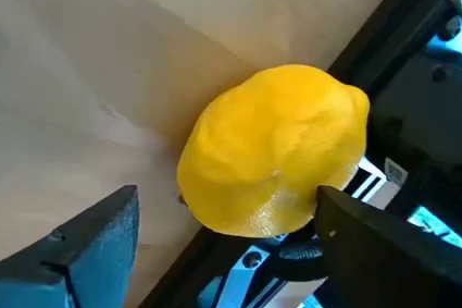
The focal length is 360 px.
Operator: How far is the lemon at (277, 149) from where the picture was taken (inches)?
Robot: Roughly 3.9 inches from the viewpoint.
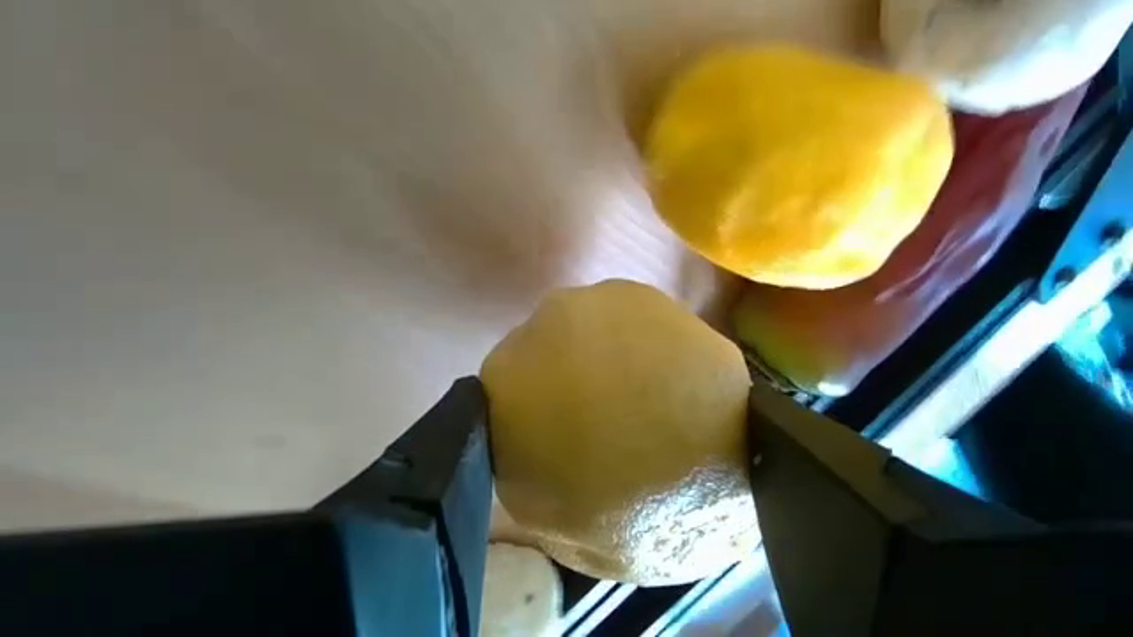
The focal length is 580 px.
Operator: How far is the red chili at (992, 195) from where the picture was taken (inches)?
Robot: Roughly 5.8 inches from the viewpoint.
